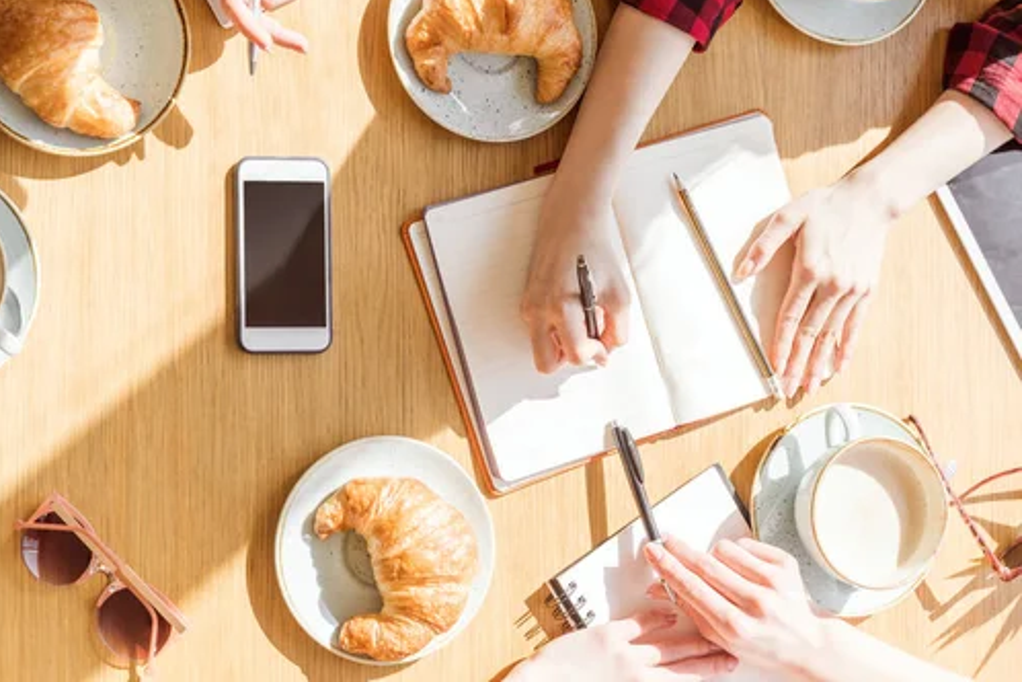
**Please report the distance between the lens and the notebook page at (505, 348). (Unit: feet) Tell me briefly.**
Approximately 4.1 ft.

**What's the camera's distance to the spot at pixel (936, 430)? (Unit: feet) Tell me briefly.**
Around 4.3 ft.

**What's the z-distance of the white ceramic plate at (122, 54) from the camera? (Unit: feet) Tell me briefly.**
Depth: 3.9 ft.

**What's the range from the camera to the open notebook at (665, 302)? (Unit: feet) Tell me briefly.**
Maybe 4.2 ft.

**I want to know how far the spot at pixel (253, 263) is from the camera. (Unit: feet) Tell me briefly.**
About 4.0 ft.

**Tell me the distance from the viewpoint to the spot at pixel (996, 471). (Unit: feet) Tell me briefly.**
I'd estimate 4.3 ft.

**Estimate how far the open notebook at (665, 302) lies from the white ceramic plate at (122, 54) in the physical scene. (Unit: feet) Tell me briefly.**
Around 1.4 ft, point to point.

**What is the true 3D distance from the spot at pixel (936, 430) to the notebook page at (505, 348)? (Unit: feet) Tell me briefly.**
Best guess: 1.1 ft.

